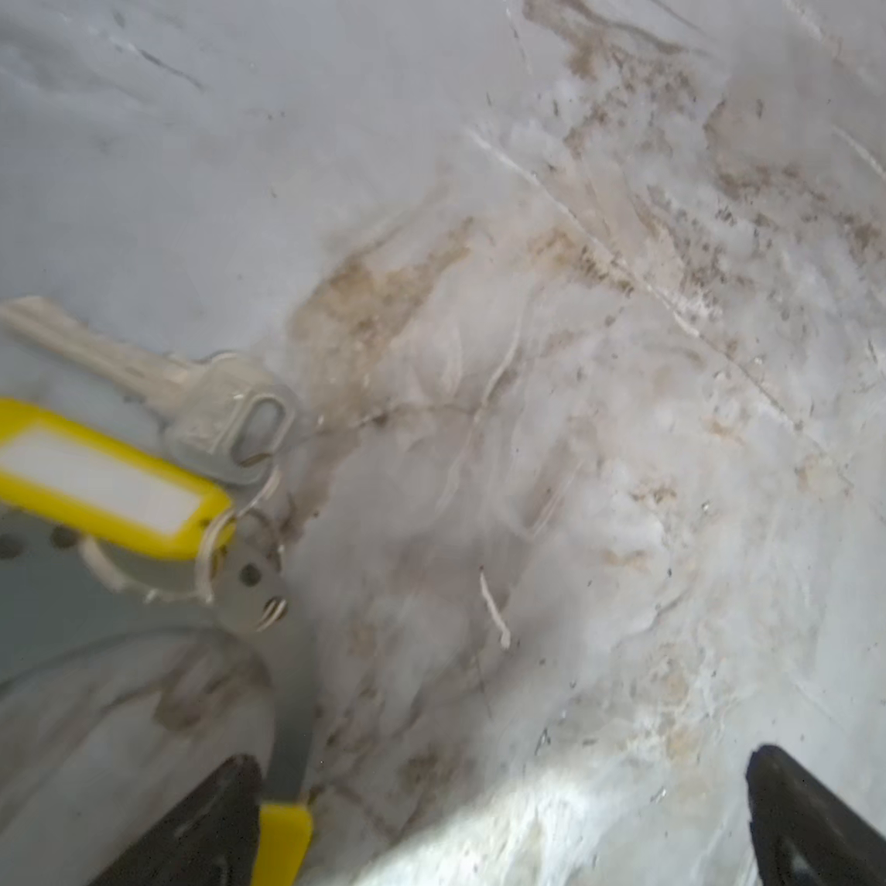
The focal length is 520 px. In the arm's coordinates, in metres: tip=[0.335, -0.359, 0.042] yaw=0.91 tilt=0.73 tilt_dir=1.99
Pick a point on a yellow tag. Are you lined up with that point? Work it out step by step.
Yellow tag: pixel (1, 446)
Where the gripper would land if it went straight down: (446, 746)
Offset right in the image ≈ -0.082 m
Offset up in the image ≈ 0.057 m
Image right, in the arm's axes = (cos(yaw), sin(yaw)) = (cos(0.91), sin(0.91)) = (0.614, 0.790)
Image up, in the arm's axes = (-sin(yaw), cos(yaw)) = (-0.790, 0.614)
Move = offset right · image right + offset up · image up = -0.082 · (0.614, 0.790) + 0.057 · (-0.790, 0.614) = (-0.095, -0.030) m
New position = tip + move = (0.335, -0.359) + (-0.095, -0.030) = (0.240, -0.389) m
Distance to move = √((-0.095)² + (-0.030)²) = 0.100 m
Lined up (within 0.02 m)? 0.100 ≥ 0.02, so no
